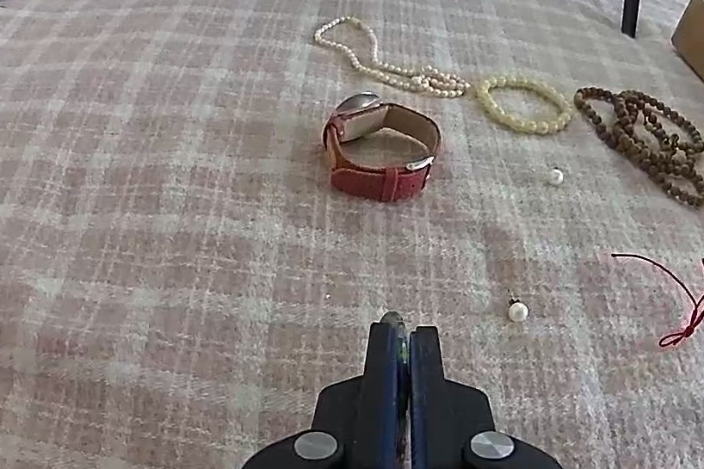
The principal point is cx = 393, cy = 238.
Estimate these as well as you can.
Prompt: With the camera at the origin and axes x right, y down, z forward, what are the coordinates of the red-strap watch in millimetres?
Response: (-19, -47, 274)

